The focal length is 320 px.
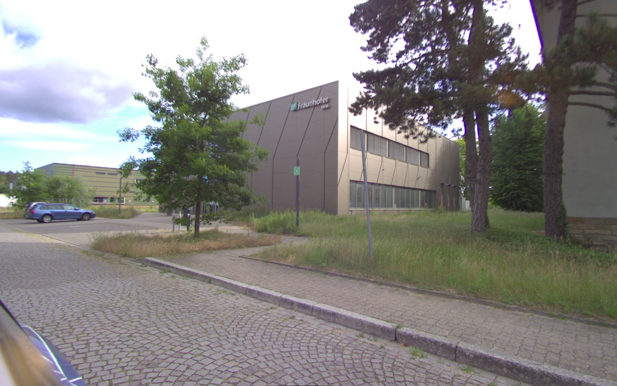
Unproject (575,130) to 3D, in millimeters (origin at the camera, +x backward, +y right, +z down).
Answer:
(-14270, 12075, -2669)

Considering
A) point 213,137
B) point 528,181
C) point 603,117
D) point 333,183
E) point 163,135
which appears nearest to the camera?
point 163,135

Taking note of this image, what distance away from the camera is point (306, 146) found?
80.8 feet

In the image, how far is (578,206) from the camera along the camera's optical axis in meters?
14.1

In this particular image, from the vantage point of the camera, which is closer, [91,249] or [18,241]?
[91,249]

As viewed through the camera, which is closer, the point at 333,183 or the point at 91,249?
the point at 91,249

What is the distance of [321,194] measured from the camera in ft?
77.2

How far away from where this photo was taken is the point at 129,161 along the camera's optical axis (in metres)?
10.5

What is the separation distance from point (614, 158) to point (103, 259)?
63.4 feet

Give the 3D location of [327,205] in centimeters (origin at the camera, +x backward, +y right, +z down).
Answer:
(-2316, 171, 97)

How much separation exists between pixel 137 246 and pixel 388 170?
2302 centimetres

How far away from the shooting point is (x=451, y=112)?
28.8 feet

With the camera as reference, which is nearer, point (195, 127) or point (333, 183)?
point (195, 127)

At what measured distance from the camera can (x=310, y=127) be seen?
961 inches

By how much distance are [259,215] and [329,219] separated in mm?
5573

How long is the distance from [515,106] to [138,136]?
1075 centimetres

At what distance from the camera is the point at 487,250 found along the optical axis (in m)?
8.30

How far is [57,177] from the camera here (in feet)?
250

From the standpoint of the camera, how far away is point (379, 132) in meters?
27.4

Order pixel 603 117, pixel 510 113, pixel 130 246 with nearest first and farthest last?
pixel 510 113 < pixel 130 246 < pixel 603 117

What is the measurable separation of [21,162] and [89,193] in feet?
135

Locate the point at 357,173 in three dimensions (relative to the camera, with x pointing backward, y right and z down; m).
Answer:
(-24.49, 4.11, -1.34)

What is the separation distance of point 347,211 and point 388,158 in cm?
797
